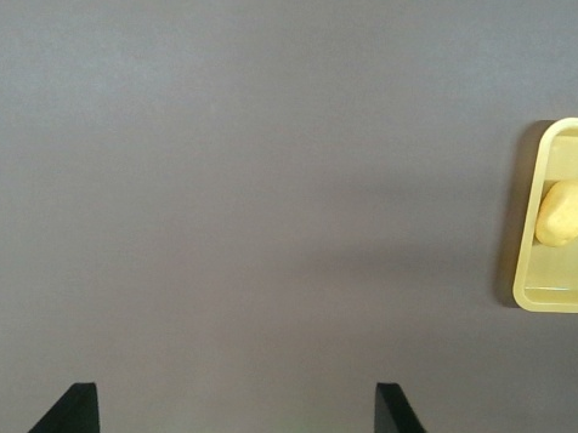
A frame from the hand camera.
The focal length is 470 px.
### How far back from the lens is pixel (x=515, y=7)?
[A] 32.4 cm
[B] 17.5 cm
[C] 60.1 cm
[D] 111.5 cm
C

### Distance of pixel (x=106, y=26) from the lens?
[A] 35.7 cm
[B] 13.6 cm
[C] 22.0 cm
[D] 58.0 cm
D

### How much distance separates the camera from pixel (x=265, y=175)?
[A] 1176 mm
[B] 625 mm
B

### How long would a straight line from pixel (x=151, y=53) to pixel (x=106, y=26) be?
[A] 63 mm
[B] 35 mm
A

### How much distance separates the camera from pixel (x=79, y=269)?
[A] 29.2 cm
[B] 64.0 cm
B

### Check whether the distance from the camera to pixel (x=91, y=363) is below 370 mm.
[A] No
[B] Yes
A

